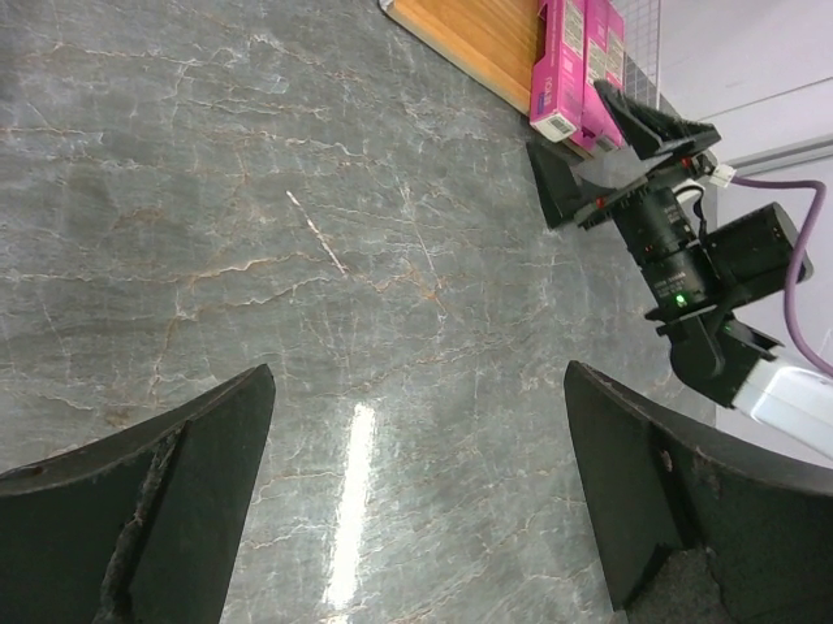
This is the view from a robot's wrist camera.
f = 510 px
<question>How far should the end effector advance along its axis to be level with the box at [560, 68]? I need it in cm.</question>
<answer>Still 38.6 centimetres.</answer>
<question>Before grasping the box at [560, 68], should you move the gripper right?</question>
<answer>yes</answer>
